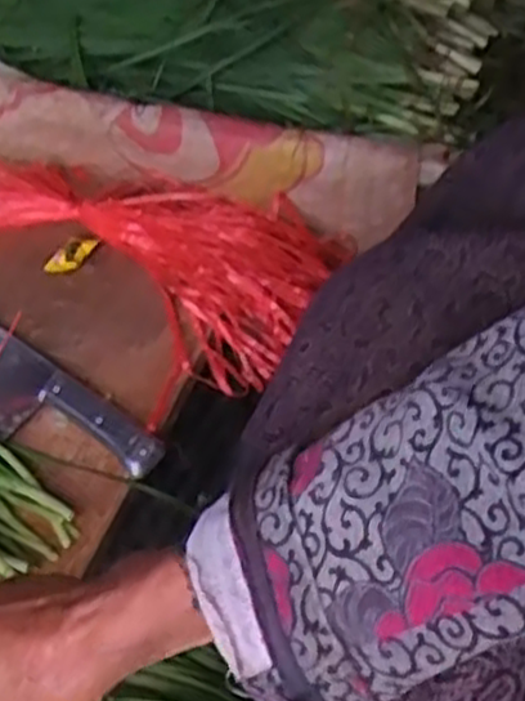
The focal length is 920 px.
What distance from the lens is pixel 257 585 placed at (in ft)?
1.201

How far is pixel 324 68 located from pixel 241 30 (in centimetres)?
9.0

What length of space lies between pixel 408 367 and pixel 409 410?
0.084 meters

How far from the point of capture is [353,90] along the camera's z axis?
0.773 meters

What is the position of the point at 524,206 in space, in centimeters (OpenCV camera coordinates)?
(13.9, -7.6, 48.5)

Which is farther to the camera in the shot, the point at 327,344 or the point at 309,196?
the point at 309,196

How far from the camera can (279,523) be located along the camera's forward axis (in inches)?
14.73

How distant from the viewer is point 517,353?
1.161ft

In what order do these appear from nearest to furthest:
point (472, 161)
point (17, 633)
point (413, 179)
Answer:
point (17, 633)
point (472, 161)
point (413, 179)

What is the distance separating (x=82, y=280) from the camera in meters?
0.773

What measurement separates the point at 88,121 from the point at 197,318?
20.6 centimetres

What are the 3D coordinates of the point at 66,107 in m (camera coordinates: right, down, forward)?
(-0.168, -0.207, 0.787)

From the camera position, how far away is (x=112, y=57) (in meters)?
0.833

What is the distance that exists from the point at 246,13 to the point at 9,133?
0.239 metres

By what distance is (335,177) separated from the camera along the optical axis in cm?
74.5

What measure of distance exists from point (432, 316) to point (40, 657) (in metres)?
0.240

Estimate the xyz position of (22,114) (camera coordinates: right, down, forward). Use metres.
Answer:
(-0.210, -0.207, 0.807)

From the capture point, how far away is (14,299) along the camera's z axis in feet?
2.493

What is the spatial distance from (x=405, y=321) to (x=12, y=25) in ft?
1.853

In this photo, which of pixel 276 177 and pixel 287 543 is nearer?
pixel 287 543

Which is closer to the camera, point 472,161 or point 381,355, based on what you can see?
point 381,355

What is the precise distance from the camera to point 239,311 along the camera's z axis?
742 millimetres

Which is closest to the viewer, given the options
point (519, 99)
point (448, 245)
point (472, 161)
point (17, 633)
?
point (17, 633)
